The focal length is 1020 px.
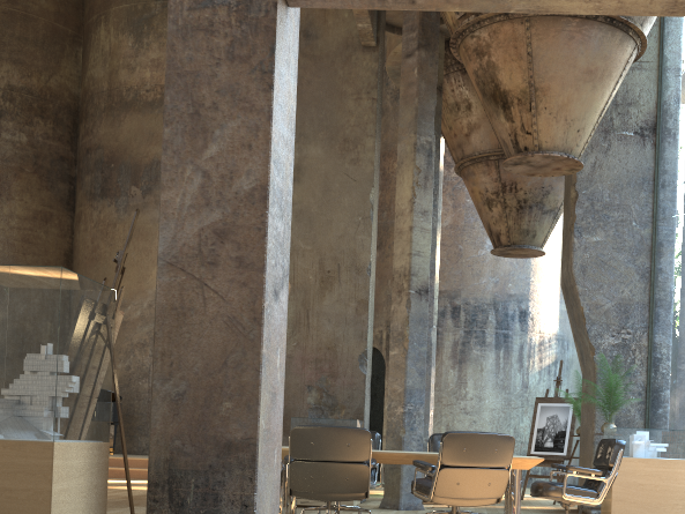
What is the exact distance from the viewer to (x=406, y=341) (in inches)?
460

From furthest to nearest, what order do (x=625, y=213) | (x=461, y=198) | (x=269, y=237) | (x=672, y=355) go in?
(x=672, y=355)
(x=461, y=198)
(x=625, y=213)
(x=269, y=237)

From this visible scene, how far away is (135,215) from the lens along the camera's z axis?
627 cm

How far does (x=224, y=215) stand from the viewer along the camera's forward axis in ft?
19.2

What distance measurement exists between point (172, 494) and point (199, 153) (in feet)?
6.27

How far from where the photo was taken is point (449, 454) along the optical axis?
746 cm

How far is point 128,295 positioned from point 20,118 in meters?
4.37

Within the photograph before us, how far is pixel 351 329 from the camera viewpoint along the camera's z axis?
12.7m

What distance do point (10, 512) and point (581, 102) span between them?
7.15m

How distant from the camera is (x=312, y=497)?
773 cm

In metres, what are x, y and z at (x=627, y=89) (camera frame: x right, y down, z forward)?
(3.38, -1.97, 12.28)

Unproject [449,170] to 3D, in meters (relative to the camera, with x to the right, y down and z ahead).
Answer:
(2.03, -1.61, 19.53)

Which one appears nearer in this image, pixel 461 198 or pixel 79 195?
pixel 461 198

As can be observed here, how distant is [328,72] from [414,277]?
3066mm

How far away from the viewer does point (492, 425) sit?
61.2ft

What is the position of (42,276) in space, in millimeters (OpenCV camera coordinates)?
(-11343, 840, 40009)

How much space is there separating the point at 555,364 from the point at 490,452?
40.1ft

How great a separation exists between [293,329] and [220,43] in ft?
23.1

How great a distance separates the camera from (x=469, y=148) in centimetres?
1489

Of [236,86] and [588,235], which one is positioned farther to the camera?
[588,235]

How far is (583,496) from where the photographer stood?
8066 millimetres

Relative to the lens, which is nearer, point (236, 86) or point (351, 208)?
point (236, 86)

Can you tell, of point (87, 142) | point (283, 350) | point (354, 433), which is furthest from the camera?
point (87, 142)
